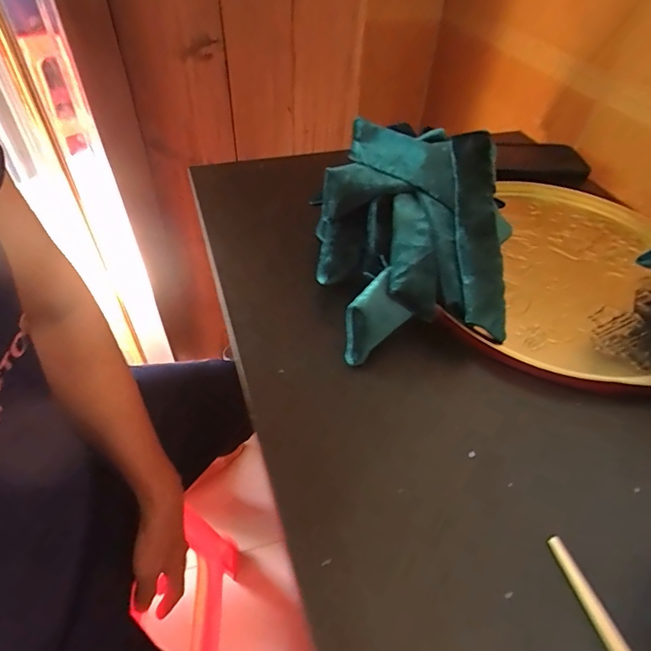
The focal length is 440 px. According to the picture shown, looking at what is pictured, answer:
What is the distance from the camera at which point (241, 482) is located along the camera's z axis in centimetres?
101.0

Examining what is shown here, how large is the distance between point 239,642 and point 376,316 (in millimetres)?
765

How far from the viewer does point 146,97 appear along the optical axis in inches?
26.95

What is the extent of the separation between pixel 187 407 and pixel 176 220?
1.167ft

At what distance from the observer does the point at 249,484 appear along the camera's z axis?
100.1 cm

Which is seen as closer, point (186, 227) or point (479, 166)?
point (479, 166)

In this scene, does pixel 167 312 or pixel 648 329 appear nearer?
pixel 648 329

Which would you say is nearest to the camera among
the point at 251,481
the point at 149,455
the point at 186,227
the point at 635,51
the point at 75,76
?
the point at 149,455

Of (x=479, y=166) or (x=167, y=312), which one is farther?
(x=167, y=312)

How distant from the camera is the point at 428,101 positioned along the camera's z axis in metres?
1.113

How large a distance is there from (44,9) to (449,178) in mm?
515

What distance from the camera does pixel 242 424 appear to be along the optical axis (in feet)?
2.284

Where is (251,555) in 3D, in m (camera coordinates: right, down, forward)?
(-0.155, 0.480, 0.920)

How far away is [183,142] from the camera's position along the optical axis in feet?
2.416

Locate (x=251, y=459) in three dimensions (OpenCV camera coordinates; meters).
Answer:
(-0.172, 0.310, 1.021)

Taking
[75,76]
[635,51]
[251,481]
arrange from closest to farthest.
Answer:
[635,51] → [75,76] → [251,481]

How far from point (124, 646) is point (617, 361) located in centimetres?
49.9

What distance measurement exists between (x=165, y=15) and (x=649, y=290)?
2.239 feet

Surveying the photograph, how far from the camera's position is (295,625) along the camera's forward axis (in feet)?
2.724

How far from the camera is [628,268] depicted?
17.24 inches

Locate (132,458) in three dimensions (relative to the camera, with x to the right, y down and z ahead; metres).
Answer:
(-0.180, 0.123, 0.412)

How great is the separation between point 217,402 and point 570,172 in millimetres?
584

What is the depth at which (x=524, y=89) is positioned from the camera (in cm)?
74.4
